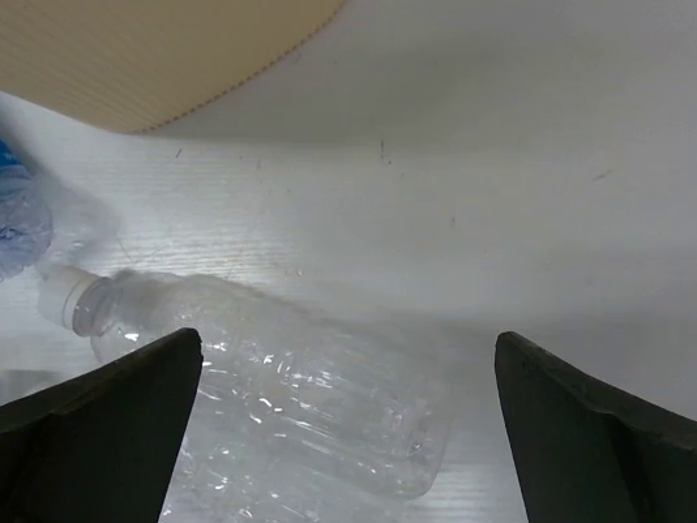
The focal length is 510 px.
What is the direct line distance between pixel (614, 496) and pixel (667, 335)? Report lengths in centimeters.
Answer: 24.4 centimeters
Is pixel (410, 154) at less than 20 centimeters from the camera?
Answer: No
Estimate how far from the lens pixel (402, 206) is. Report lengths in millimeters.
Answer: 288 millimeters
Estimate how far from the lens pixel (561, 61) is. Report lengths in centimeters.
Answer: 28.6 centimeters
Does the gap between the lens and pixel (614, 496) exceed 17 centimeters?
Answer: No
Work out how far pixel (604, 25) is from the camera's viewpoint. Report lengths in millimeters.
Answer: 285 millimeters
